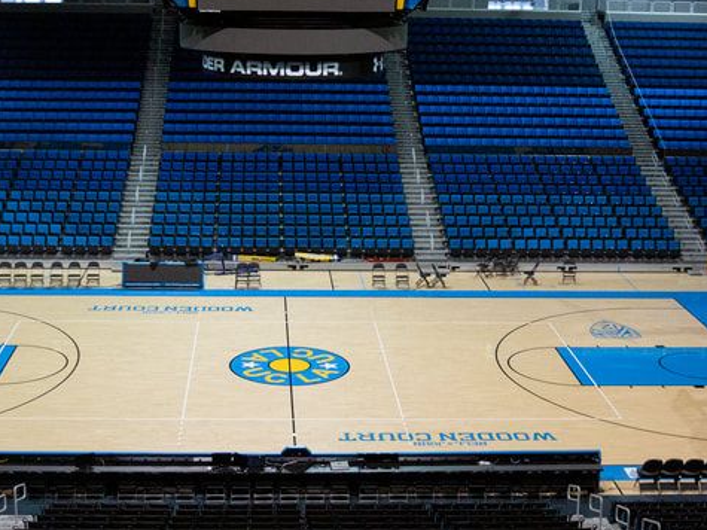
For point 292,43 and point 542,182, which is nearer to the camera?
point 292,43

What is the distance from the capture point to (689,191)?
106ft

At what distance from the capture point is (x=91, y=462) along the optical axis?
1592 centimetres

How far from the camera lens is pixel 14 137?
33244 millimetres

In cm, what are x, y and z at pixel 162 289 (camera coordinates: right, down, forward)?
(-462, 59, 2690)

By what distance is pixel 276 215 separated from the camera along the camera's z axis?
3060cm

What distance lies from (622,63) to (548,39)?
2617mm

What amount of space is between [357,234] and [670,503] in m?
16.1

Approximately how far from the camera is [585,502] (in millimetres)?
15881

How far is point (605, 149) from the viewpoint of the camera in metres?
34.1

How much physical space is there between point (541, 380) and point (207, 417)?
21.3ft

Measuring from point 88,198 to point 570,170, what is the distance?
13997 mm

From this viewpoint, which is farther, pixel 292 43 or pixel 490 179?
pixel 490 179

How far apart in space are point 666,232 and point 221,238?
12.1 metres

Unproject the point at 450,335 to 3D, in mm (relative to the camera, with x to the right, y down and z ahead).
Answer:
(2052, 1502, 23873)

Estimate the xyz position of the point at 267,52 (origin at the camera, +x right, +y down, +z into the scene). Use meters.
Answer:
(-1.34, -3.29, 17.22)

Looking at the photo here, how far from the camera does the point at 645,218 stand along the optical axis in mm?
31138

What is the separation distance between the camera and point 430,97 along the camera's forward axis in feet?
117

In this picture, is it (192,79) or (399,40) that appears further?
(192,79)

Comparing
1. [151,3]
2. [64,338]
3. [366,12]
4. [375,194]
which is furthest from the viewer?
[151,3]

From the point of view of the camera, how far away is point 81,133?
3350cm

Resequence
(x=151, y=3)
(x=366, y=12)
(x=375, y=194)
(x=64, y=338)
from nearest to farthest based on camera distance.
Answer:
(x=366, y=12) < (x=64, y=338) < (x=375, y=194) < (x=151, y=3)

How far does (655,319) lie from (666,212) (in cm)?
722
